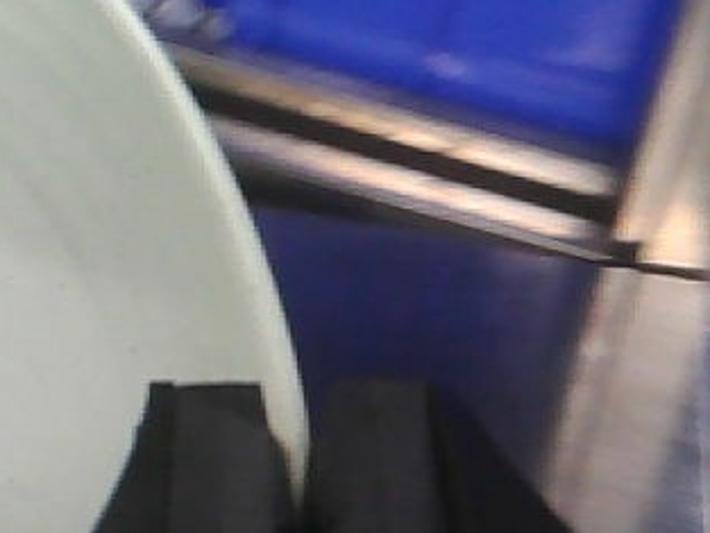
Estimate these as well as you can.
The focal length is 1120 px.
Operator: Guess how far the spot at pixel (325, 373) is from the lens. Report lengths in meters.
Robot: I'd estimate 0.572 m.
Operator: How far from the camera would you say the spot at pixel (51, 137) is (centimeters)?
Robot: About 14.6 cm.
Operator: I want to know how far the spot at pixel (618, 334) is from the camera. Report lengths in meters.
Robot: 0.607 m.
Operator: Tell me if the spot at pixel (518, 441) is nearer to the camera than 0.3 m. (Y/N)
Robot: N
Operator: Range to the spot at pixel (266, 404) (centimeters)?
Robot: Around 11.0 cm.
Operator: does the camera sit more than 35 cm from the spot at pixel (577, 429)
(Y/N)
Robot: Y
